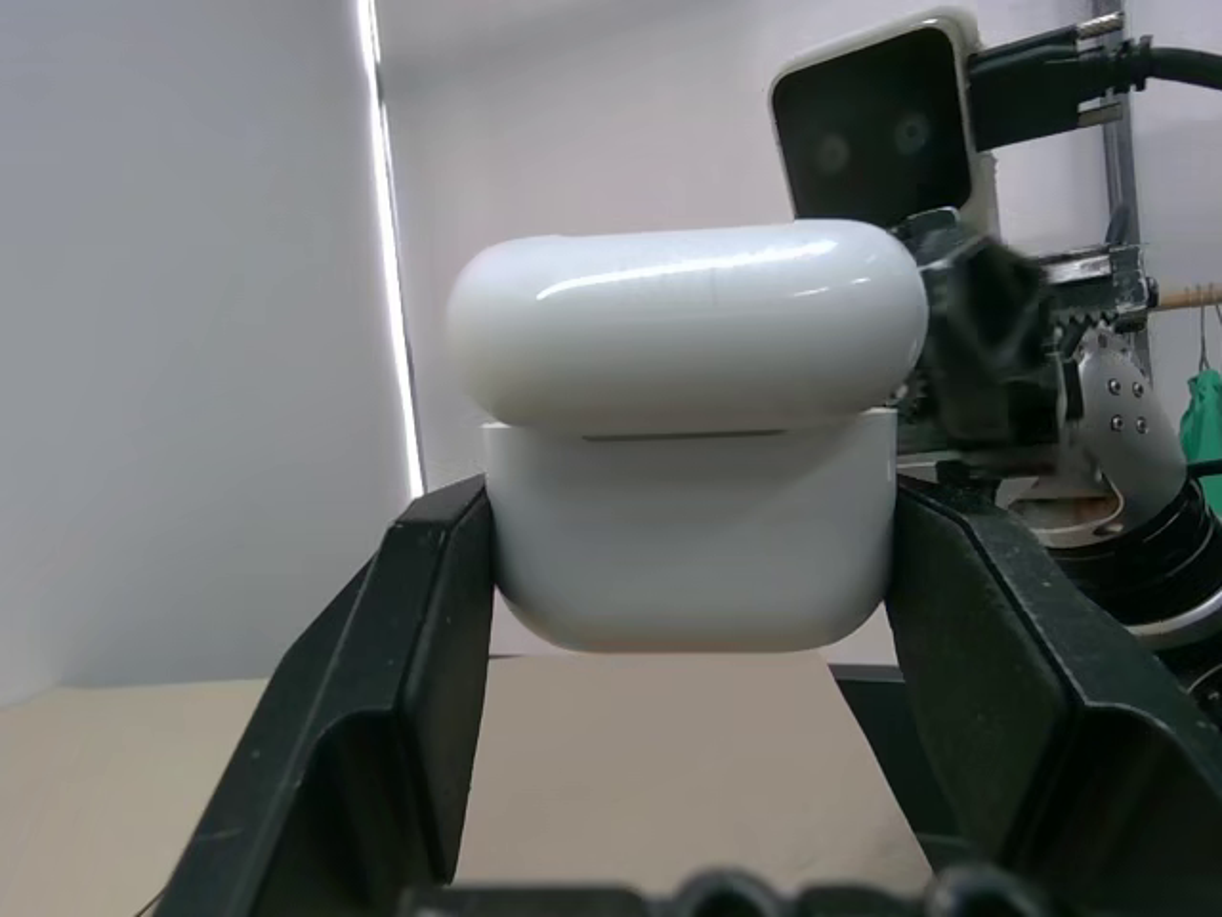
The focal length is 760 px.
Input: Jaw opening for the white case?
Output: A grasp on the white case requires a jaw opening of about 4.7 centimetres.
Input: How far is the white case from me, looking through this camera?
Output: Measured from the camera, the white case is 8.8 centimetres away.
